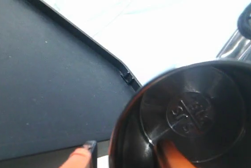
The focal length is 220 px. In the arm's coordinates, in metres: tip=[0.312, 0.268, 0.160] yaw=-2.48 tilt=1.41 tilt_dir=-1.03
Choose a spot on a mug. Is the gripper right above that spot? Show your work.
Mug: pixel (192, 112)
Going straight down, the gripper lands at: (128, 156)
Error right in the image ~ 0.020 m
Error up in the image ~ 0.021 m
Image right, in the arm's axes = (cos(yaw), sin(yaw)) = (cos(-2.48), sin(-2.48)) = (-0.789, -0.614)
Image up, in the arm's axes = (-sin(yaw), cos(yaw)) = (0.614, -0.789)
Move = error right * image right + error up * image up = 0.020 * (-0.789, -0.614) + 0.021 * (0.614, -0.789) = (-0.003, -0.029) m
Target = tip + move = (0.312, 0.268) + (-0.003, -0.029) = (0.309, 0.239) m
Distance to move = sqrt((-0.003)**2 + (-0.029)**2) = 0.029 m
Lined up (within 0.02 m)? 0.029 >= 0.02, so no
